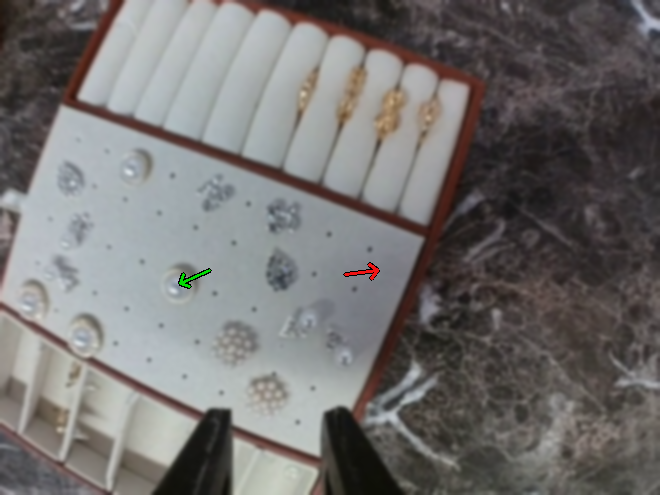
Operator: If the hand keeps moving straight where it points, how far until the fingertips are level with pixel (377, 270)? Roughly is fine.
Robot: 5 centimeters
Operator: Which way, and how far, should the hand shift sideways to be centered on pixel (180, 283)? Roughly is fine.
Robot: left 3 centimeters
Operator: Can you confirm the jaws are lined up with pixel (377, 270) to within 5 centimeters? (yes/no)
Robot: yes
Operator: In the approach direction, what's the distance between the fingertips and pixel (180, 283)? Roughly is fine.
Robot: 5 centimeters
